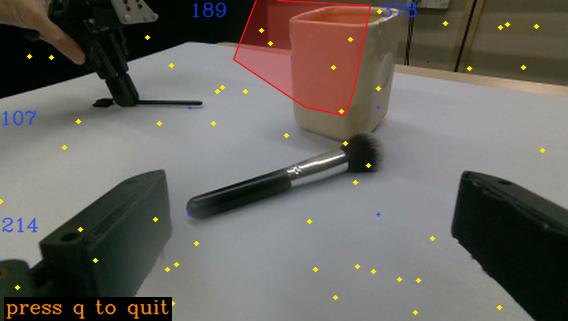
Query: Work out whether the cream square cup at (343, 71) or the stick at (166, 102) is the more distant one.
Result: The stick
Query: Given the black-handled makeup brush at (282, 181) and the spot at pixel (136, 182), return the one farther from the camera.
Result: The black-handled makeup brush at (282, 181)
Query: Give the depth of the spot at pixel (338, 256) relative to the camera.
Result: 18.1 cm
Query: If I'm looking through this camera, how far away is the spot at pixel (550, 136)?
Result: 26.8 cm
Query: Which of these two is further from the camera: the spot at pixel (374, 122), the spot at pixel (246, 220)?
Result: The spot at pixel (374, 122)
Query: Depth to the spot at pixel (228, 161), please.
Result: 27.4 cm
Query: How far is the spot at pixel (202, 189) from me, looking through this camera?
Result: 24.3 cm
